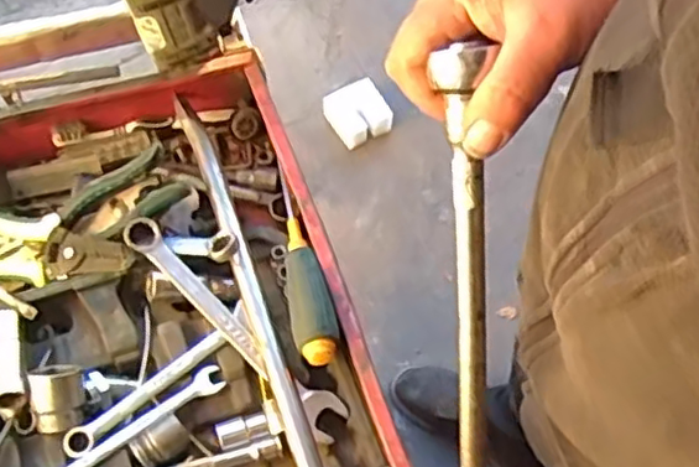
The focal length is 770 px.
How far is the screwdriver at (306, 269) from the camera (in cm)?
61.6
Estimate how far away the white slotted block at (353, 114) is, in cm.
159.9
